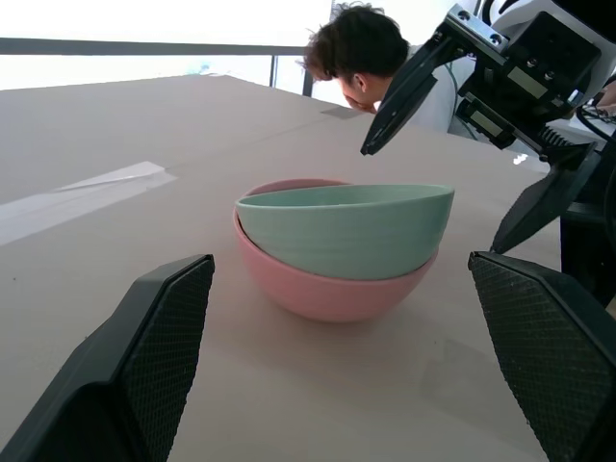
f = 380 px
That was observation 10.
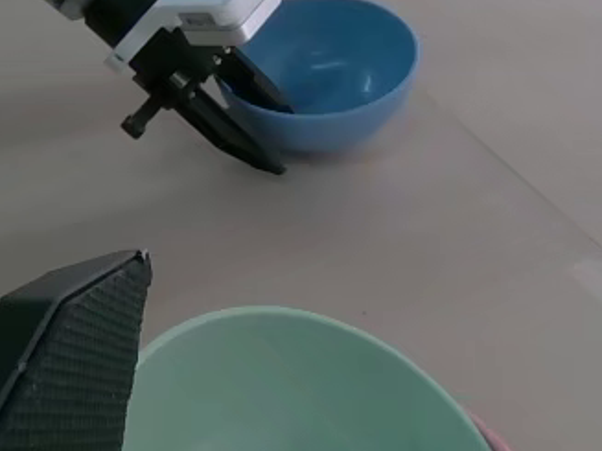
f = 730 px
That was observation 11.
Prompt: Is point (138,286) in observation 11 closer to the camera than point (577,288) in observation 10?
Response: no

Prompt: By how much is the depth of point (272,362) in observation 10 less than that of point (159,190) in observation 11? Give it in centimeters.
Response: 19.9

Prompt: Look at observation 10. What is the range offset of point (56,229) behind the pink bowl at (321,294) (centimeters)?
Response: 10.0

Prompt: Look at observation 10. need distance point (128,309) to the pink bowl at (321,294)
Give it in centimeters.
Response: 14.4

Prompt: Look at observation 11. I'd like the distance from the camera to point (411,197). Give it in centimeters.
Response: 43.1

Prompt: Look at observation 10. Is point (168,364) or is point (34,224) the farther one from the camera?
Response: point (34,224)

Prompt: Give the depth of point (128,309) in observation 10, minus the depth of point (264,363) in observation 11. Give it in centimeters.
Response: -18.4

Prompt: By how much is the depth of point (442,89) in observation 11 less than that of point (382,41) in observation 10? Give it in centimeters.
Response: 32.8

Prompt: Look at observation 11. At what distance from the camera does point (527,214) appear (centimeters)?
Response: 42.9

